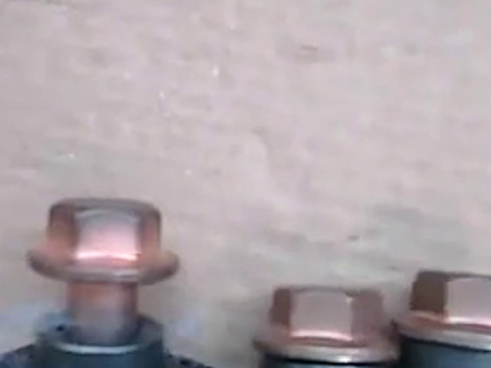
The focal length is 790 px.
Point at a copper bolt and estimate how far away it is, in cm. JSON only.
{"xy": [315, 323], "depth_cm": 11.2}
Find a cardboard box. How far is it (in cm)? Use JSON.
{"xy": [382, 41], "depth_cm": 13.3}
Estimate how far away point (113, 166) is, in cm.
13.9
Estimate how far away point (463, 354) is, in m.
0.109
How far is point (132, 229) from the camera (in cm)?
10.8
